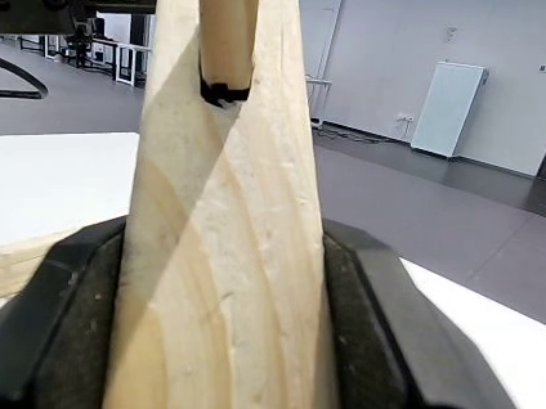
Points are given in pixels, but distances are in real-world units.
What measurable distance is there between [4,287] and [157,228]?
0.267 meters

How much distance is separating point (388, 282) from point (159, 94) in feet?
0.206

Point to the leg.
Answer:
(229, 254)

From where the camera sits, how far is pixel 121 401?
0.225 ft

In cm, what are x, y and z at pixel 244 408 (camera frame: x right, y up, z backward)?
(-0.5, -3.6, -6.9)

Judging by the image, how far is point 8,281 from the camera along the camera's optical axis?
27.3cm

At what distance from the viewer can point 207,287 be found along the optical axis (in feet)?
0.244

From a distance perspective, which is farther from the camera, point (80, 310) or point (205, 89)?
point (205, 89)

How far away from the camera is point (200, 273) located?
7.5cm

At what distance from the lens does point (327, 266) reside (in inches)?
3.19

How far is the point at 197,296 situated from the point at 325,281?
0.084 ft

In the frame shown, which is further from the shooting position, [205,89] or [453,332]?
[205,89]

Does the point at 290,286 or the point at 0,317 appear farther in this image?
the point at 290,286

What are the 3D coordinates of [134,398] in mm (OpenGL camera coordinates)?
(-25, -35, -69)

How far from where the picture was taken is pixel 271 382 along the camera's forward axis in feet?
0.233

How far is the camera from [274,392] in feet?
0.231

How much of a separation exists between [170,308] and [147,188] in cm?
2.5

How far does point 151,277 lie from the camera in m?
0.075
